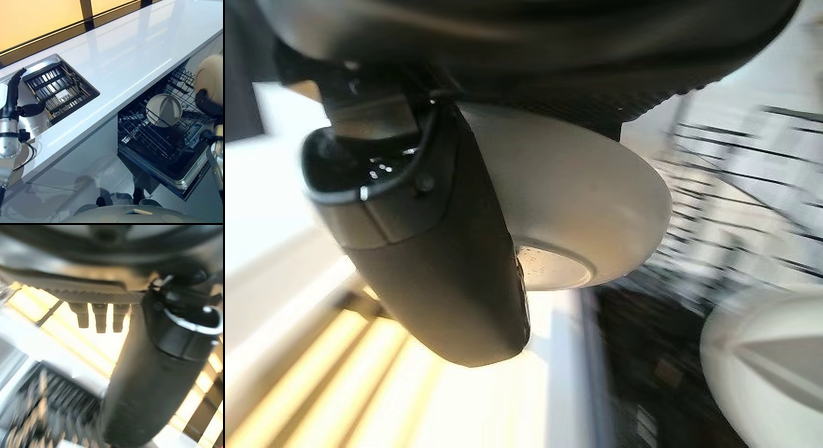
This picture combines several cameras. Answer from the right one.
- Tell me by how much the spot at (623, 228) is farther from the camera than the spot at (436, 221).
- Approximately 4.3 centimetres.
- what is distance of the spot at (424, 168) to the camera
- Estimated at 5.9 centimetres.
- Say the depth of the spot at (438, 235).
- 6.6 centimetres.
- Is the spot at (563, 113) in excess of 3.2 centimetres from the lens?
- Yes
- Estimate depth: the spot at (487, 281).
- It's 8.2 centimetres away.
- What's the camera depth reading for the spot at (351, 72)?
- I'd say 5.3 centimetres.
